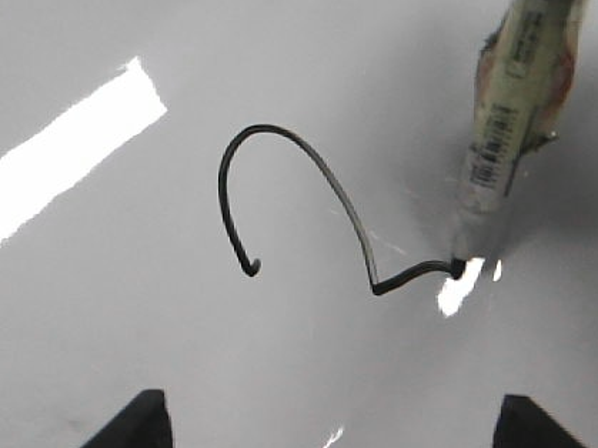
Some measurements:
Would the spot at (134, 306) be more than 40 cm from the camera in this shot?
nope
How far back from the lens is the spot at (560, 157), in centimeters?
25.8
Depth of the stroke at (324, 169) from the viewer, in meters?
0.221
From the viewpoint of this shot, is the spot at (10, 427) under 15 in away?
yep
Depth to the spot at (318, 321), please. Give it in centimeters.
19.9
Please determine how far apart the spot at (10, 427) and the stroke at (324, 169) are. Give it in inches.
4.4
